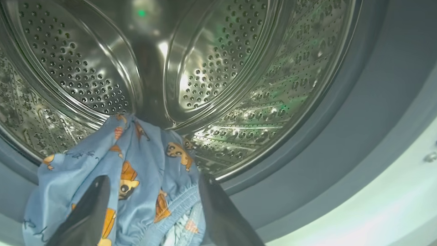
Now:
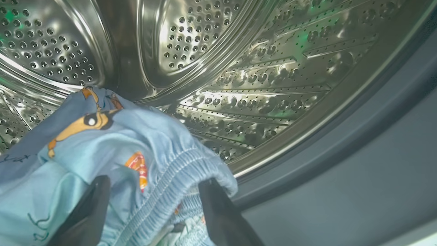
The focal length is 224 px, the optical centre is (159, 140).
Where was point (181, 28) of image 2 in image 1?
[197, 78]
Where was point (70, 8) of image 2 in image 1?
[116, 60]
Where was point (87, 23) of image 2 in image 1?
[127, 71]
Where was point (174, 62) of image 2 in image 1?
[191, 102]
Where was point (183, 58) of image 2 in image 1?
[198, 99]
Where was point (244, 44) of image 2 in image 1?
[246, 90]
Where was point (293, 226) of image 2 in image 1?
[255, 205]
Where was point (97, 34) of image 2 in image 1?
[134, 79]
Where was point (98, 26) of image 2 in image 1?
[135, 73]
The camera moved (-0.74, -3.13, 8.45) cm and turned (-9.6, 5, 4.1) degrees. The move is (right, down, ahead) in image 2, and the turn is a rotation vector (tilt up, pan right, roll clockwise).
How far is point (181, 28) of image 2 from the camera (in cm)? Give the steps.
Same point in image 1: (197, 78)
Lens distortion: small
With the camera's turn undone = (197, 78) rotated by (9.6, -5, -4.1) degrees = (173, 34)
Shift in x = 173 − 181 = -8 px, too small to triangulate
Depth by eye ≈ 33.6 cm
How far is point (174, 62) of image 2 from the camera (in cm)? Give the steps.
Same point in image 1: (191, 102)
Lens distortion: small
With the camera's turn undone = (191, 102) rotated by (9.6, -5, -4.1) degrees = (168, 61)
Shift in x = 168 − 174 = -6 px, too small to triangulate
Depth by eye ≈ 36.3 cm
